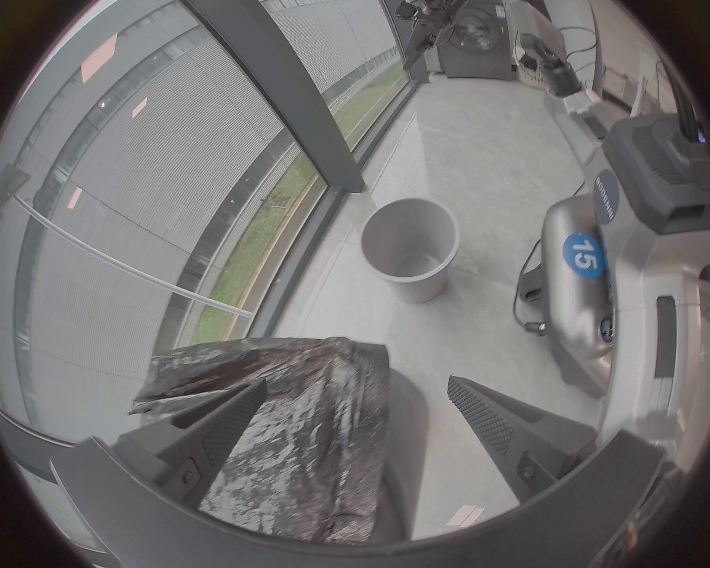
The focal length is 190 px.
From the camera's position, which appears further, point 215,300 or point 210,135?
point 215,300

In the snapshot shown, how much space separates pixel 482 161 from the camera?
662 millimetres

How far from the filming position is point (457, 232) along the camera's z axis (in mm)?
354

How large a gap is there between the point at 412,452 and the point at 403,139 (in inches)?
54.03

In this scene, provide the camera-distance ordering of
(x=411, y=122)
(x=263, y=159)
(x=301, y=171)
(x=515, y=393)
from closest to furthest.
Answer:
(x=515, y=393), (x=263, y=159), (x=301, y=171), (x=411, y=122)

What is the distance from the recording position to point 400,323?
578 mm

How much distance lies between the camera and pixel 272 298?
75.3cm

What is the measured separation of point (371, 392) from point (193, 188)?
2.208 ft

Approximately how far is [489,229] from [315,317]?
27.45 inches

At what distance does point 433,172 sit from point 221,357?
0.94 meters

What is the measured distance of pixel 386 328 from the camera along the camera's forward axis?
0.59 metres

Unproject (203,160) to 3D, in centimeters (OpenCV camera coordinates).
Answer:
(-44.8, -37.1, 41.4)

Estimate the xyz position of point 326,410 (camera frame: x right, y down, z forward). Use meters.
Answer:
(-0.020, 0.087, 0.119)

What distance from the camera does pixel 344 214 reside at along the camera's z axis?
0.83m

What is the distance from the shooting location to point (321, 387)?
128mm

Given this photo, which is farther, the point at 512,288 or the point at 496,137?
the point at 496,137

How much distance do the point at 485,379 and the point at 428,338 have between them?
201 mm

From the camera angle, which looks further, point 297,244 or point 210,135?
point 297,244

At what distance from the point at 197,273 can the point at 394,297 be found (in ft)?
2.12

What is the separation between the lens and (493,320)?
473 mm

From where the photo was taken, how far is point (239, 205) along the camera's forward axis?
56.8 centimetres

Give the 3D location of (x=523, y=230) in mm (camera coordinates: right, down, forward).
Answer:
(578, -187, 512)

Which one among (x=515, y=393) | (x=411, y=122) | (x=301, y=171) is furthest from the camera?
(x=411, y=122)
